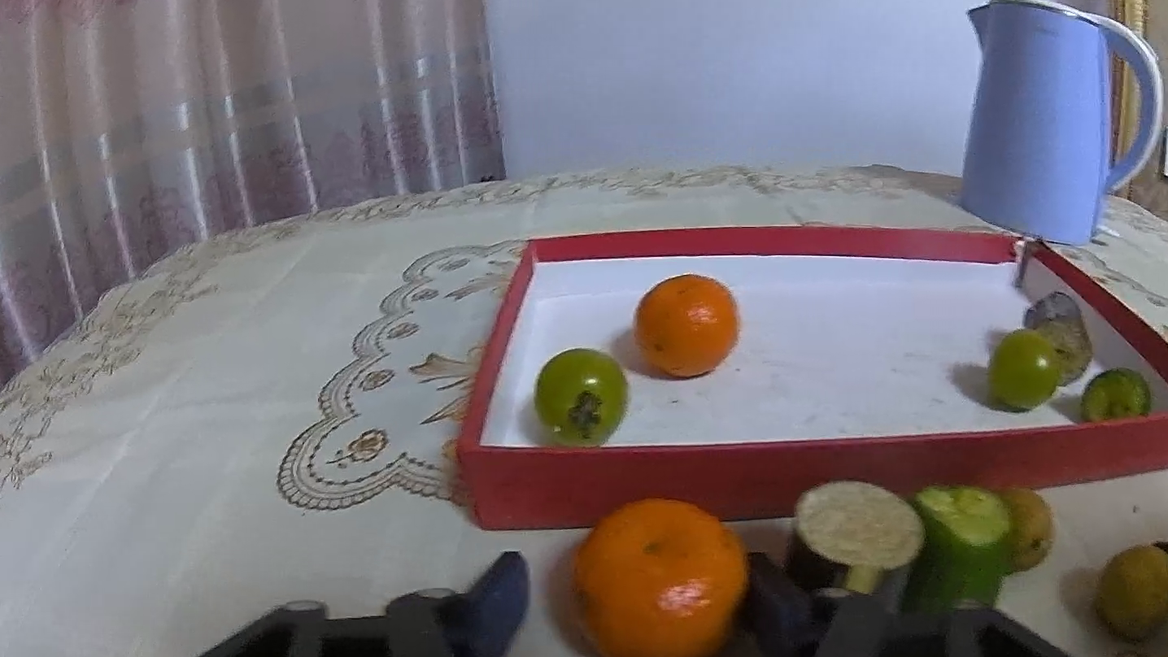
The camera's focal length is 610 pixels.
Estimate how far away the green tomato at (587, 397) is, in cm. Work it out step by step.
Actual size: about 3.2 cm
Endpoints: (534, 397), (626, 397)
Size in the image = 626 - 534 = 92 px
Depth = focal length * actual size / size in the image = 610 * 3.2 / 92 = 21.2 cm
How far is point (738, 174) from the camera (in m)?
0.588
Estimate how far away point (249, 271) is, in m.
0.431
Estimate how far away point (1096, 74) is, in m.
0.365
